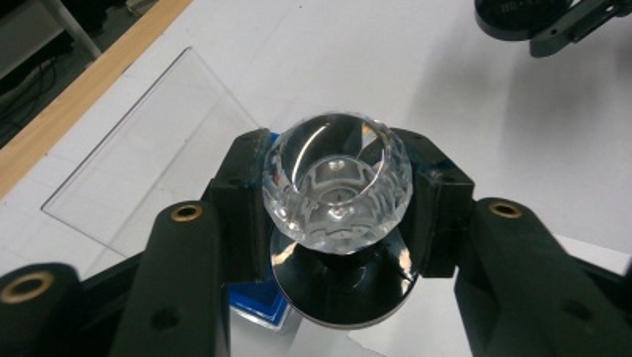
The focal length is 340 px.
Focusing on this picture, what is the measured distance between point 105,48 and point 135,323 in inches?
84.31

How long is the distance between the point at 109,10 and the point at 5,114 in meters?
0.784

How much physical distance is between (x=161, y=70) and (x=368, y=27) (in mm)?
235

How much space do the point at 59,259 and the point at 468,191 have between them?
12.04 inches

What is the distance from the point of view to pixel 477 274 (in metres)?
0.073

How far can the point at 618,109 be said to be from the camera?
0.851ft

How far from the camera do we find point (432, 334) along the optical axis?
19.5cm

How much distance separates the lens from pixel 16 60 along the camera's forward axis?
1.377m

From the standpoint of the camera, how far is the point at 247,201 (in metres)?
0.078

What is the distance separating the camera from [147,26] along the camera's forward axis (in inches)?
18.77

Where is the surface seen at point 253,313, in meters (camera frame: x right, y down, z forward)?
(-0.037, 0.080, 0.202)

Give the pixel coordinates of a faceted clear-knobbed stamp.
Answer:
(338, 182)

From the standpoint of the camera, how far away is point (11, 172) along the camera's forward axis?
1.164ft

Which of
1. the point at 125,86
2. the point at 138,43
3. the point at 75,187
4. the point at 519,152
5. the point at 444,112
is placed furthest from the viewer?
the point at 138,43

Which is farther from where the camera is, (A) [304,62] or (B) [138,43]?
(B) [138,43]

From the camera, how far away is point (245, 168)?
0.279ft

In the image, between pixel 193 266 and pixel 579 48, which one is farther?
pixel 579 48

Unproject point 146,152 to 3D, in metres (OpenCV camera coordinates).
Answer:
(-0.114, -0.018, 0.229)
